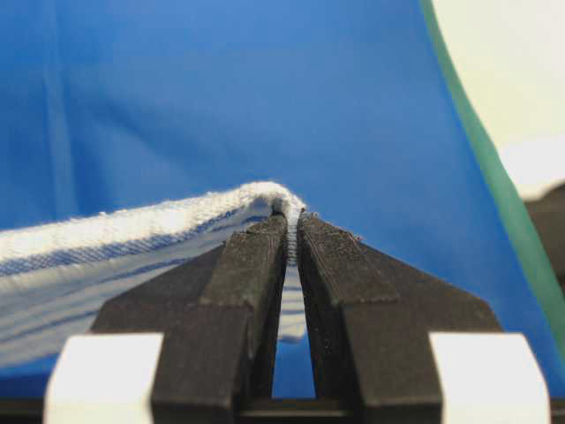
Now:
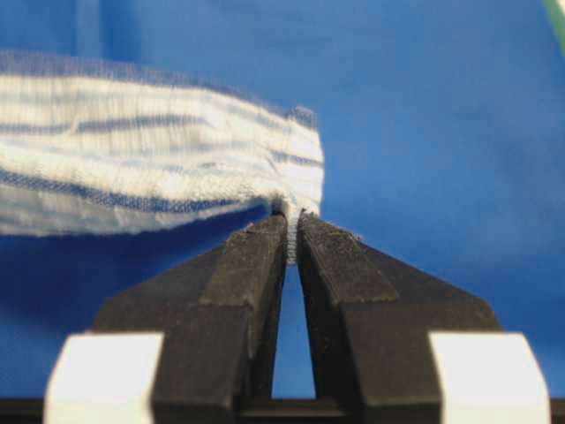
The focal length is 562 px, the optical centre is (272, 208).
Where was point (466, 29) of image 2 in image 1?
[395, 155]
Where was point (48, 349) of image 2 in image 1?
out of view
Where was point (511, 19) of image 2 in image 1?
[435, 140]
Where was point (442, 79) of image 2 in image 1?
[376, 205]
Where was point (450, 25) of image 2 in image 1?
[380, 154]
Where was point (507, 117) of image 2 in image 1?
[437, 231]
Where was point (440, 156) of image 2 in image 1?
hidden
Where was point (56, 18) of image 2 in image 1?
[40, 200]
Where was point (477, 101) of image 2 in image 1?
[409, 220]
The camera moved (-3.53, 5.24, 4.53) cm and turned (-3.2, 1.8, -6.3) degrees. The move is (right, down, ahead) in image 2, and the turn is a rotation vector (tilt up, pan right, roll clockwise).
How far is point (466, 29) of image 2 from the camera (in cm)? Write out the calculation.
Same point in image 1: (395, 155)
Lens distortion: small
Corrected for the turn = (395, 155) rotated by (3.2, -1.8, 6.3) degrees = (384, 137)
Disparity in y = 137 - 29 = 108 px
Pixels from centre = 137 - 208 = -71 px
Depth = (focal length × move down - pixels from centre × move ahead) / disparity = (562 × 5.24 - (-71) × 4.53) / 108 = (2944.88 - (-321.63)) / 108 = 3266.51 / 108 = 30.2 cm
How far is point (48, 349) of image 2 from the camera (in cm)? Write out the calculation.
Same point in image 1: out of view, so can't triangulate
Estimated depth ≈ 21.9 cm
